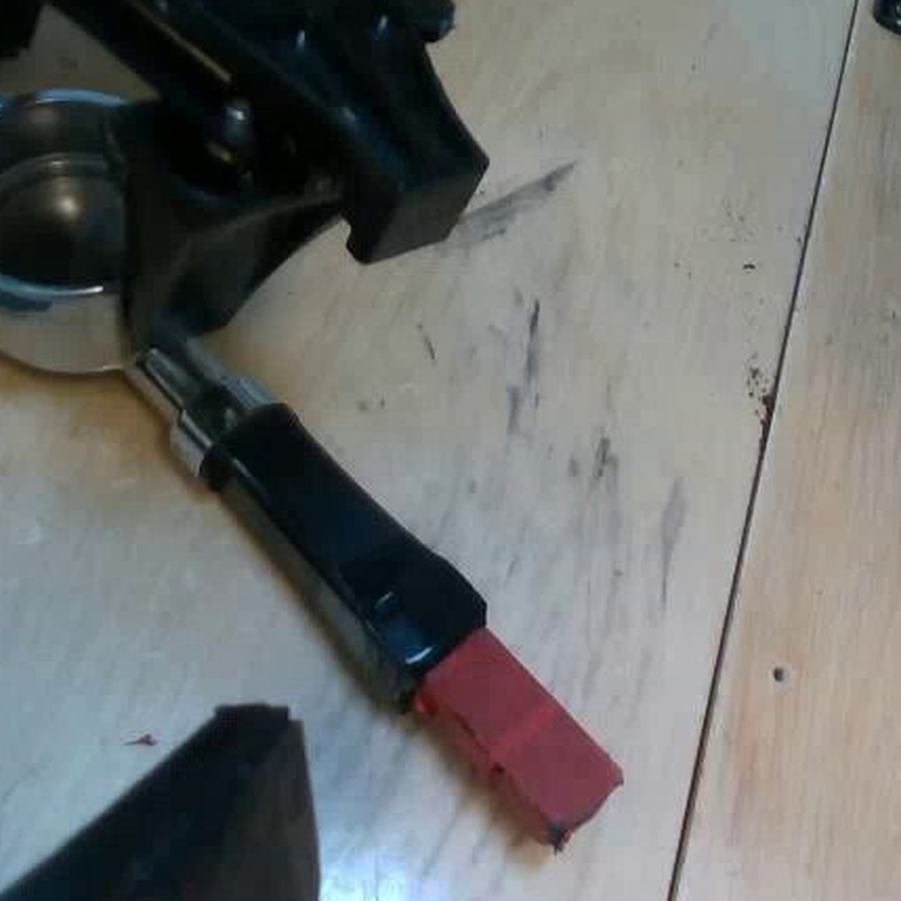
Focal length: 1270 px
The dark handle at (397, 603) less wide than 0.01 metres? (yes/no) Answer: No
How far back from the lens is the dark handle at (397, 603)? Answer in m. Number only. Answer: 0.276
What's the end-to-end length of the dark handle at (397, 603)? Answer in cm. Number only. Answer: 7.1
